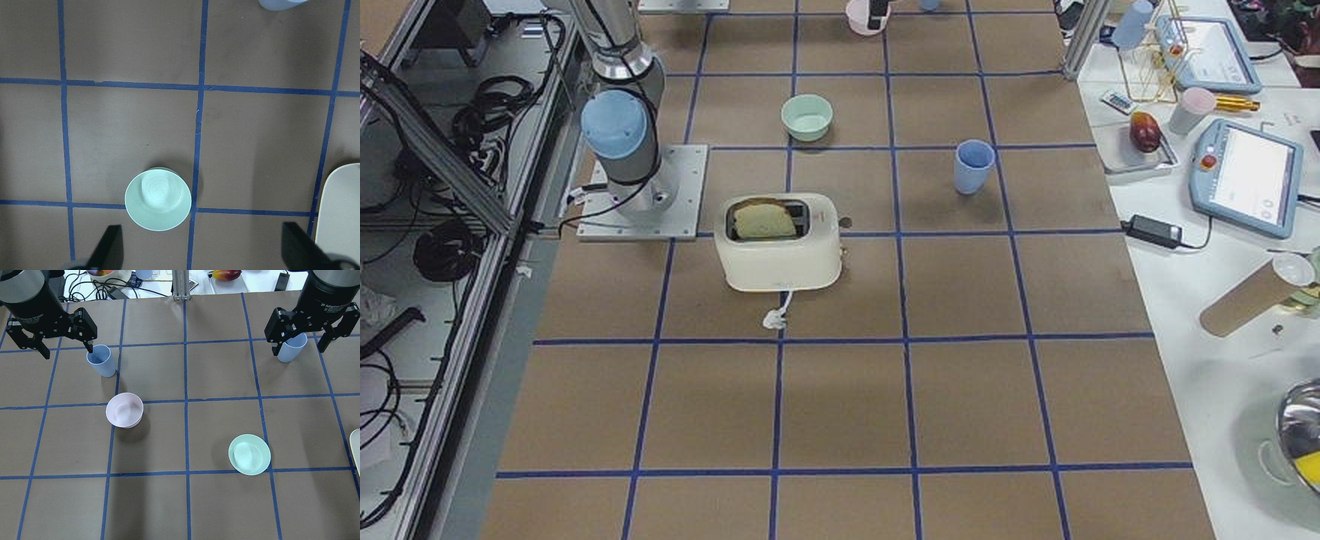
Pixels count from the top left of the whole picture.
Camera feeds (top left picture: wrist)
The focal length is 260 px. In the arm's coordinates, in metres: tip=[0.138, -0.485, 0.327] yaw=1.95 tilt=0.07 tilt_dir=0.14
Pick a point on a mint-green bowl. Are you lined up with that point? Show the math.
Mint-green bowl: at (159, 198)
Spot straight below the gripper: (191, 138)
Gap right in the image: about -0.065 m
Gap up in the image: about -0.123 m
Image right, in the arm's axes = (cos(yaw), sin(yaw)) = (cos(1.95), sin(1.95)) = (-0.370, 0.929)
Image up, in the arm's axes = (-sin(yaw), cos(yaw)) = (-0.929, -0.370)
Move = gap right * image right + gap up * image up = -0.065 * (-0.370, 0.929) + (-0.123) * (-0.929, -0.370) = (0.138, -0.015) m
Goal = tip + move = (0.138, -0.485) + (0.138, -0.015) = (0.276, -0.500) m
Length of the move = sqrt(0.138^2 + (-0.015)^2) = 0.139 m
Lined up (within 0.02 m)? 0.139 >= 0.02, so no
